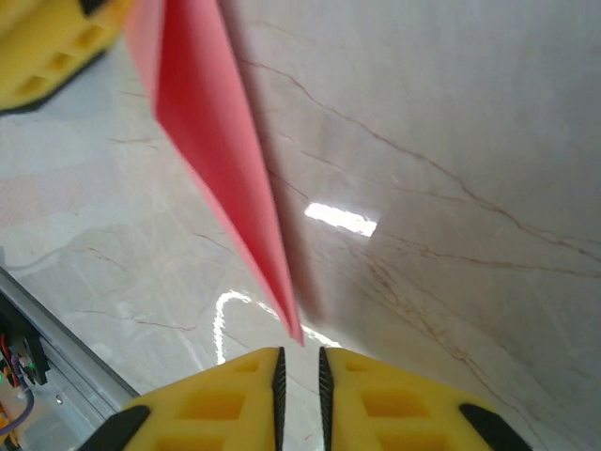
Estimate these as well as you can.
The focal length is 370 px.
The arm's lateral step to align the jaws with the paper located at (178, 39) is 3.3 cm to the left.
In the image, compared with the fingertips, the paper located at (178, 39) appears higher.
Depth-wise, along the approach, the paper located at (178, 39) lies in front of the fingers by 4.1 cm.
